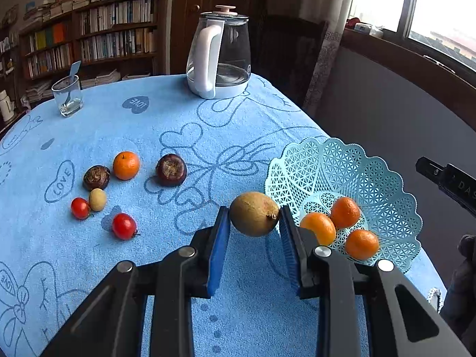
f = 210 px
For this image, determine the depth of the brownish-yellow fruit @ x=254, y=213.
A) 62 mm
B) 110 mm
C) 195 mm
B
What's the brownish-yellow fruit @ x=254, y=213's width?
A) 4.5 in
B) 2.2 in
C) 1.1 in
C
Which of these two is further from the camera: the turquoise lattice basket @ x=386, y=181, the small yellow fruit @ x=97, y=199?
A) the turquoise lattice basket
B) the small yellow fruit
A
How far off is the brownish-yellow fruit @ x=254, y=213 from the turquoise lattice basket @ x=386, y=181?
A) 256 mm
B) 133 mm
A
